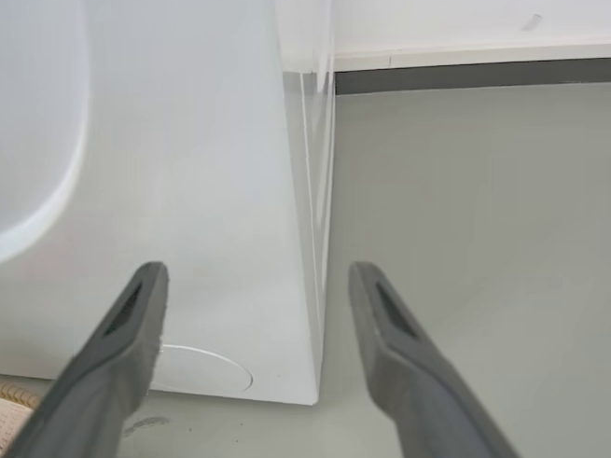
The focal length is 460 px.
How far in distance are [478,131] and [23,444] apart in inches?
31.07

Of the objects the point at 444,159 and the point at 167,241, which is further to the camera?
the point at 444,159

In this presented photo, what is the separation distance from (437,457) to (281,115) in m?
0.157

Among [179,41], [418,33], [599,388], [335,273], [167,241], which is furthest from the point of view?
[418,33]

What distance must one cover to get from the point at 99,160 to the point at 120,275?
10.4cm

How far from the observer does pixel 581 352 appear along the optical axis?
1.661 feet

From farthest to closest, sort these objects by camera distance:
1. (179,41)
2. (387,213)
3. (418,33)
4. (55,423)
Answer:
(418,33) > (387,213) > (179,41) > (55,423)

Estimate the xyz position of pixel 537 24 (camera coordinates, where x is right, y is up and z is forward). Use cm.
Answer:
(35.6, 31.6, 75.9)

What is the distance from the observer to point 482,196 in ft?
2.194

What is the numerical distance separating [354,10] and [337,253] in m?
0.418

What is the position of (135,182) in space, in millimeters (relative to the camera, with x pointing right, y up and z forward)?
(-88, 25, 231)

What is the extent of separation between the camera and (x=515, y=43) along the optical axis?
0.784m

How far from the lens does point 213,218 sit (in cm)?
25.0

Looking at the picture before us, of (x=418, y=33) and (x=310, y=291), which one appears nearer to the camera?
(x=310, y=291)

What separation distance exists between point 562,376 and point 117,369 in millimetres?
523

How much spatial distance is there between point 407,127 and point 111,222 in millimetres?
621

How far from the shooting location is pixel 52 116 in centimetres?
22.6

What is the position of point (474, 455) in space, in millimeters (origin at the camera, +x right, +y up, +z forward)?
(25, -33, 68)

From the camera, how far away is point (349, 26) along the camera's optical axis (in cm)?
79.2

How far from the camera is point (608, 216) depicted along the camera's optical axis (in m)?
0.626

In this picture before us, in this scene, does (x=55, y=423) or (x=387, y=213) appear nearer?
(x=55, y=423)

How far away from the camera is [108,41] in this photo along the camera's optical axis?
0.575 ft

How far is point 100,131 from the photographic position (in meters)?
0.208
